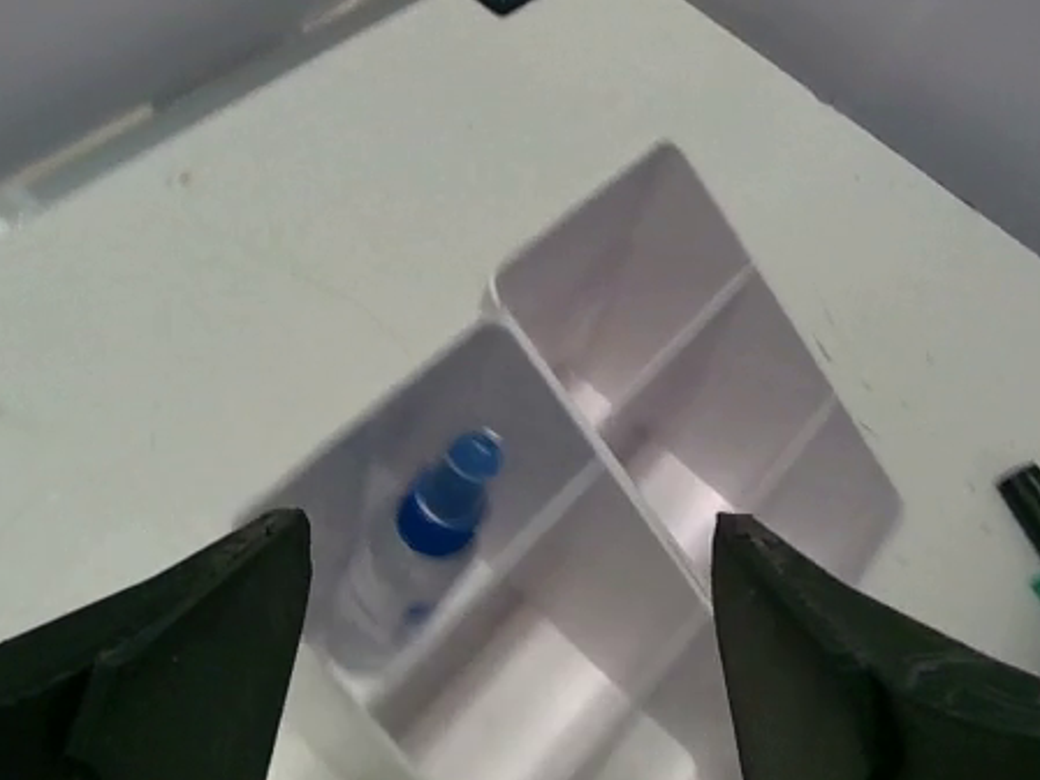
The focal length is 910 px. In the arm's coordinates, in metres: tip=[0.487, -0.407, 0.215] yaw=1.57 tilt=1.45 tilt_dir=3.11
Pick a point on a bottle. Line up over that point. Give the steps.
Bottle: pixel (413, 549)
Spot straight below the gripper: (388, 769)
Offset right in the image ≈ -0.008 m, after correcting for the viewing angle (in raw pixels, the point is right of the landing spot)
Offset up in the image ≈ 0.033 m
Image right, in the arm's axes = (cos(yaw), sin(yaw)) = (cos(1.57), sin(1.57)) = (0.001, 1.000)
Image up, in the arm's axes = (-sin(yaw), cos(yaw)) = (-1.000, 0.001)
Move = offset right × image right + offset up × image up = -0.008 × (0.001, 1.000) + 0.033 × (-1.000, 0.001) = (-0.033, -0.008) m
Target = tip + move = (0.487, -0.407) + (-0.033, -0.008) = (0.454, -0.415) m
Distance to move = √((-0.033)² + (-0.008)²) = 0.034 m
Lined up before the move (within 0.02 m)? 0.034 ≥ 0.02, so no
